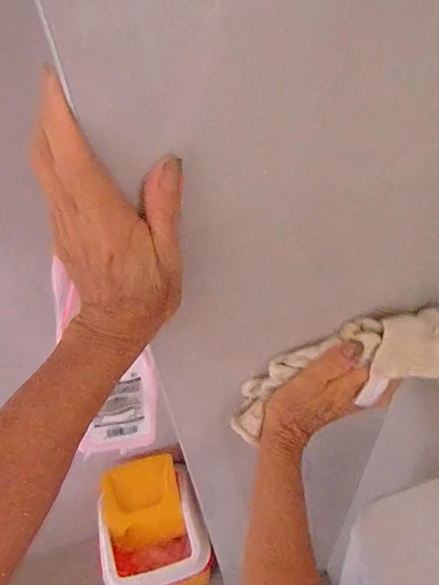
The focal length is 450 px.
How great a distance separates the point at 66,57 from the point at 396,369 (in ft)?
3.75

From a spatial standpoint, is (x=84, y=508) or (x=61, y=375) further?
(x=84, y=508)

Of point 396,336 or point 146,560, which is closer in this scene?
point 396,336

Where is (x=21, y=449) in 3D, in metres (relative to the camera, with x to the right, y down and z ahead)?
(-0.108, 0.085, 0.243)

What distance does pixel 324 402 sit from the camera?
0.37 meters

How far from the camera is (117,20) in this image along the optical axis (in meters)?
1.19

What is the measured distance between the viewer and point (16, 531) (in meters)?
0.24

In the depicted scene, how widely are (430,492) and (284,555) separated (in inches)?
7.20

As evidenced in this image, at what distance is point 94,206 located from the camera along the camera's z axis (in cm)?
22.3

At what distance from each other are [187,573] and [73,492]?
0.42 metres

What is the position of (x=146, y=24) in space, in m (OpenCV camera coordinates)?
(-0.203, -0.743, 1.245)

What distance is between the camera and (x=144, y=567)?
0.90m

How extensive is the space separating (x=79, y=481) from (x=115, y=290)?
1102 millimetres

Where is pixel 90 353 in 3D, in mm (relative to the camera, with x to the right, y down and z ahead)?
(-75, 36, 263)

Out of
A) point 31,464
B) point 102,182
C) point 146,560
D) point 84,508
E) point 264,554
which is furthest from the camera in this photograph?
point 84,508

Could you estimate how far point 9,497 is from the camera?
23.8 cm

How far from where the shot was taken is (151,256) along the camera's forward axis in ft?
0.79

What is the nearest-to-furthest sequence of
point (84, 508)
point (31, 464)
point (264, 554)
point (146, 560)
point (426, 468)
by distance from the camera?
point (31, 464)
point (264, 554)
point (426, 468)
point (146, 560)
point (84, 508)

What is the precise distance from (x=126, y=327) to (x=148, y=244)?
0.05 m

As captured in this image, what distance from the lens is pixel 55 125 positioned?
206 millimetres

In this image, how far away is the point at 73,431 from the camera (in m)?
0.26

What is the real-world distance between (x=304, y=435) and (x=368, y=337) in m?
0.10
